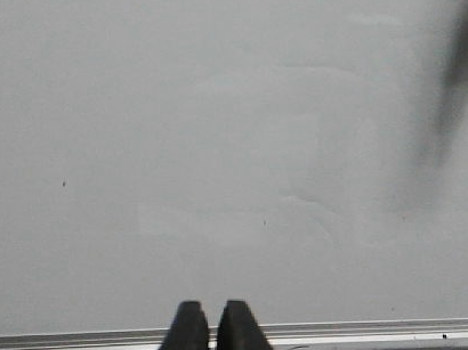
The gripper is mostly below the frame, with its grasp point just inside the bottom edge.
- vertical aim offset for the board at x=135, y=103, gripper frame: up: 12 mm
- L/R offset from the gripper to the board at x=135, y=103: left: 36 mm
